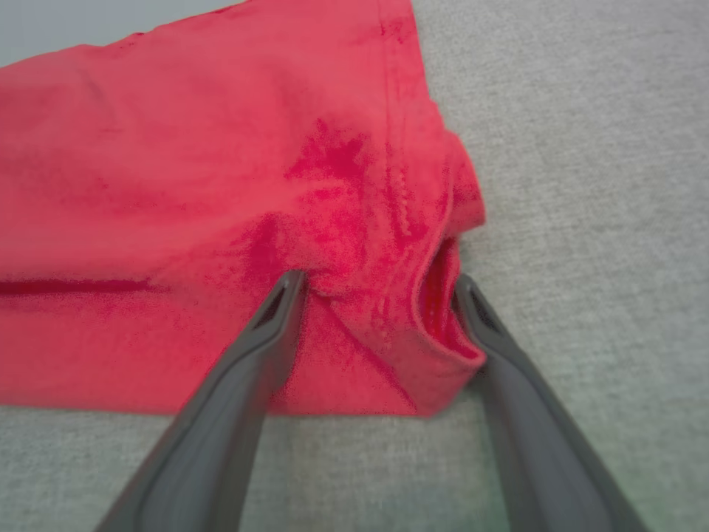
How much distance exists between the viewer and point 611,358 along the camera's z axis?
8.0 centimetres

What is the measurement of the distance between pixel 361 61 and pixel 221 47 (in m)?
0.088

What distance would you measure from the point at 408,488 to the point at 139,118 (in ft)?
0.616

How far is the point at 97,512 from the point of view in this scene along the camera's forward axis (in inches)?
3.56

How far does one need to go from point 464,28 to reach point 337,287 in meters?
0.148

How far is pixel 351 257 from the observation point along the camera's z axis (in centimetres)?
10.2

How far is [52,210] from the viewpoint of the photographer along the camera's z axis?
14.7cm

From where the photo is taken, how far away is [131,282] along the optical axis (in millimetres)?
118

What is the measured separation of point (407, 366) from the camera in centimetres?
8.7

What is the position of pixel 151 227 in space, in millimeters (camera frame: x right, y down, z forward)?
(-72, -14, 132)

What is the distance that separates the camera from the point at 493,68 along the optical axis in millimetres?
142

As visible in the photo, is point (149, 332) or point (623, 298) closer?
point (623, 298)

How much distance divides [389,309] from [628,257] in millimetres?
65

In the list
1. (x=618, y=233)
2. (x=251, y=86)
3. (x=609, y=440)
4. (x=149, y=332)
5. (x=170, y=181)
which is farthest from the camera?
(x=251, y=86)

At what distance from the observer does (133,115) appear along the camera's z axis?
174mm

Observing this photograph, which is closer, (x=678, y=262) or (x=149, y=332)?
(x=678, y=262)

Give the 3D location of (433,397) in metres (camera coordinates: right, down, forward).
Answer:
(0.019, 0.031, 0.084)

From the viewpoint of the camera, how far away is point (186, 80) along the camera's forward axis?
185 mm

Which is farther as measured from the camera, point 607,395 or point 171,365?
point 171,365

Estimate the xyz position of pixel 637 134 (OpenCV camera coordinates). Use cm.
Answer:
(9.2, -4.3, 10.8)

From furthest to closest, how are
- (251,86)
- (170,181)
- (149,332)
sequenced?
(251,86) → (170,181) → (149,332)

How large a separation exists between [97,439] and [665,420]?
14.0cm

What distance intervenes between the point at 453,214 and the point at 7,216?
0.177 m
